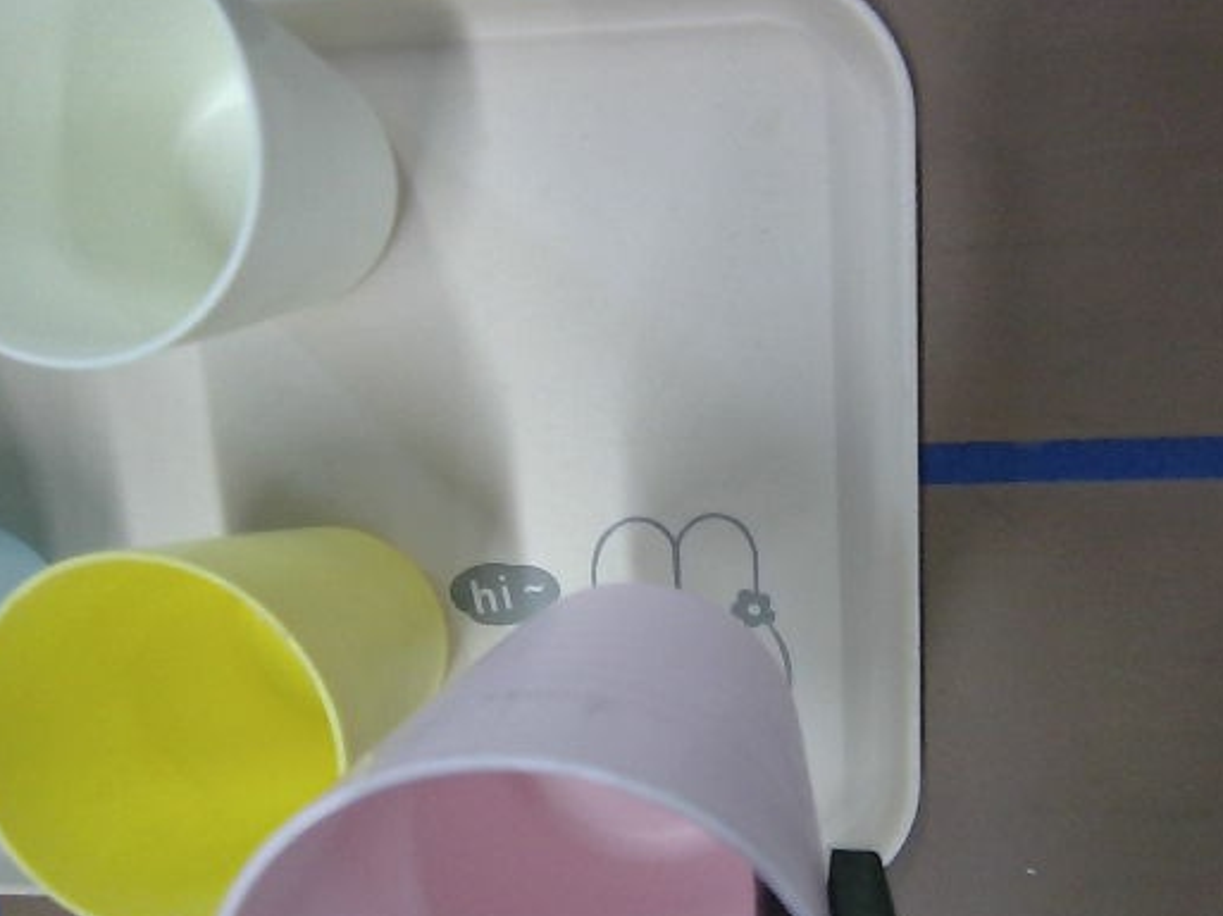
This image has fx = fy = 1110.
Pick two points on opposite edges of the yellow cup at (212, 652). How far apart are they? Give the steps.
Actual size ≈ 9.2 cm
Opposite edges: (19, 863), (328, 528)
Size in the image = √((328 - 19)² + (863 - 528)²) = 456 px
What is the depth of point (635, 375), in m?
0.27
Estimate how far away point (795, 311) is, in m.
0.26
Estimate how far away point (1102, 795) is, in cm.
28.1
